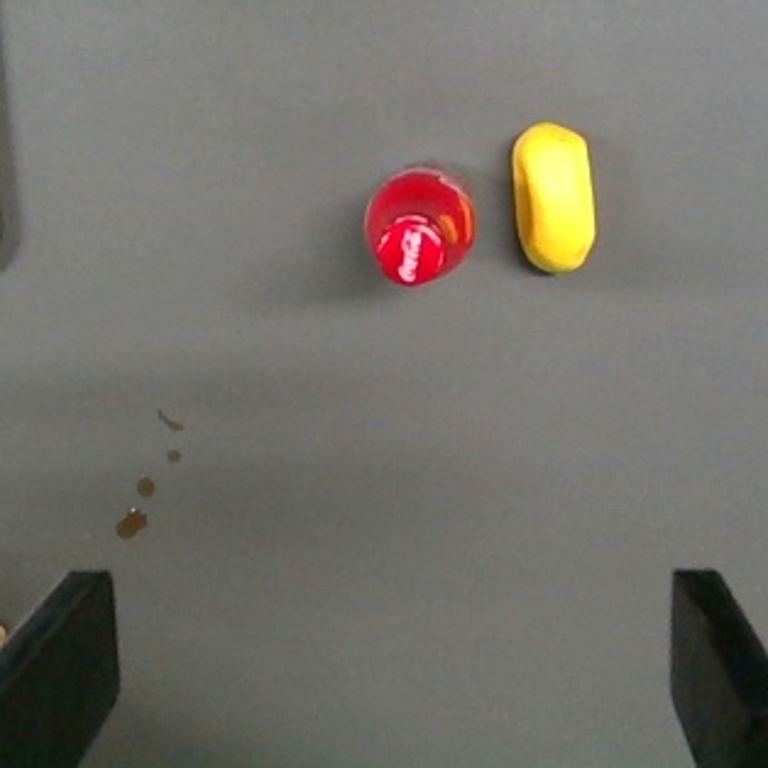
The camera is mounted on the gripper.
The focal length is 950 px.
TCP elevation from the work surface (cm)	40.9
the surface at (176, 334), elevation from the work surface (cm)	0.0
